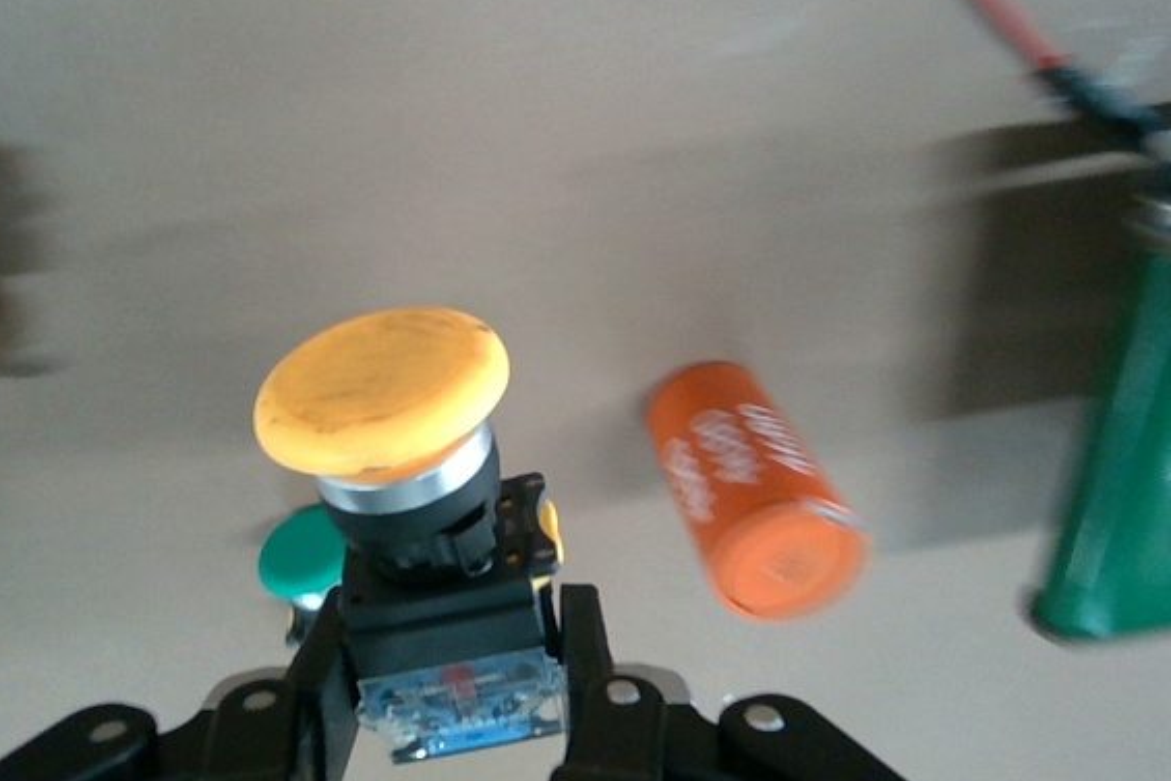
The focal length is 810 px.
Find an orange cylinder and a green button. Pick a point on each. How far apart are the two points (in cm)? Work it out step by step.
Orange cylinder: at (782, 545), depth ~ 22.7 cm
Green button: at (303, 554), depth ~ 28.0 cm
Gap across the image ~ 15.1 cm
Depth gap = 28.0 - 22.7 = 5.3 cm
Straight-line distance = sqrt(gap across the image**2 + depth gap**2) = sqrt(15.1**2 + 5.3**2) = 16.0 cm
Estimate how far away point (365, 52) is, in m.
0.223
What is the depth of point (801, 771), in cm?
9.7
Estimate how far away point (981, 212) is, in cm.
26.9
